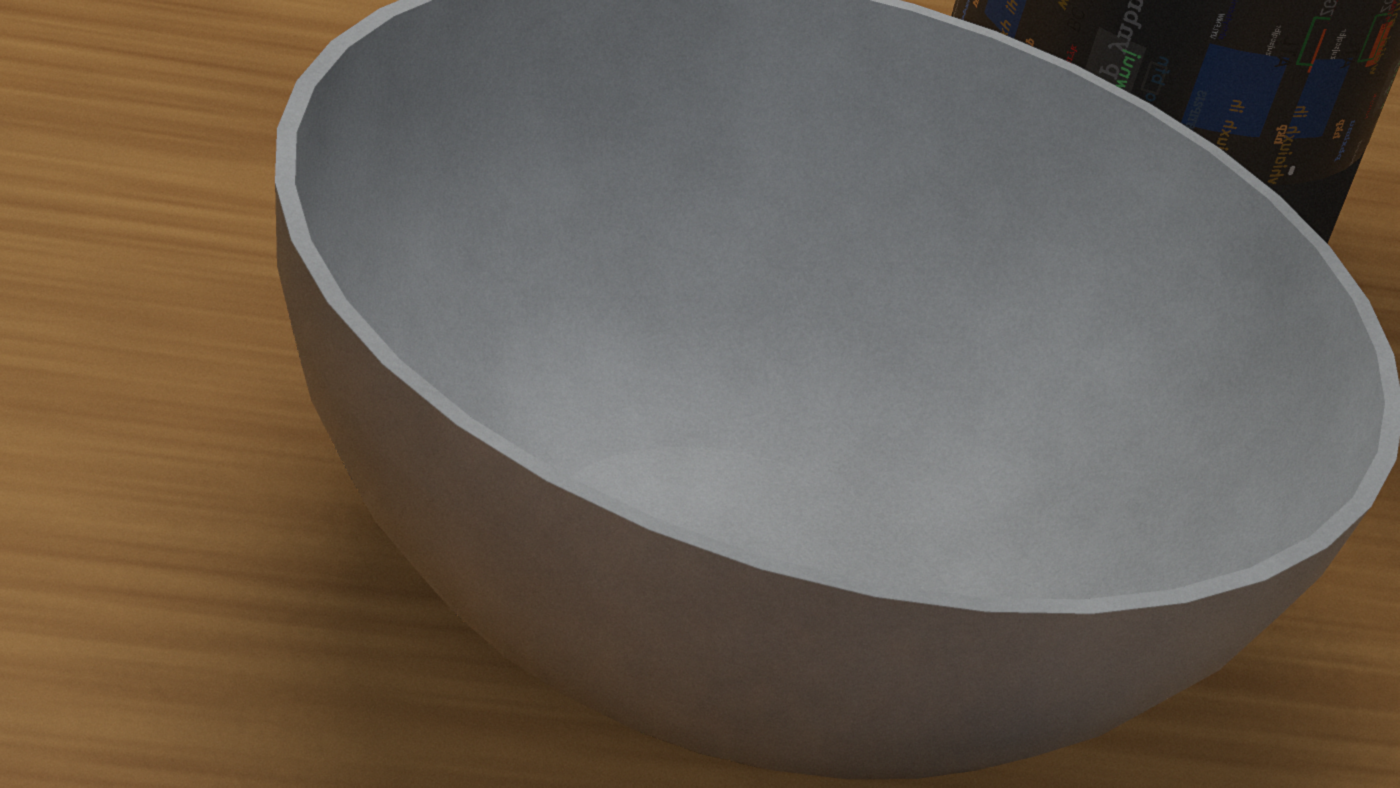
I want the depth gap: how far behind the surface at (790, 651) is the surface at (214, 410)? Measure in inches. Just the number. 4.4
Identify whichever of the bowl located at (819, 369) and the surface at (843, 710) lies farther from the camera. bowl located at (819, 369)
What's the z-distance of the surface at (574, 681) from the camera? Measure in inches. Just the number. 18.5
Looking at this photo, what's the depth of the surface at (992, 433)? Measure in inches. Just the number. 22.7
Checking: how far is the surface at (1148, 94) from my camera right now? Measure in inches. Just the number. 24.2
Is the surface at (1126, 85) less than 10 inches away from where the picture was taken? Write 1 for yes and 0 for no. 0
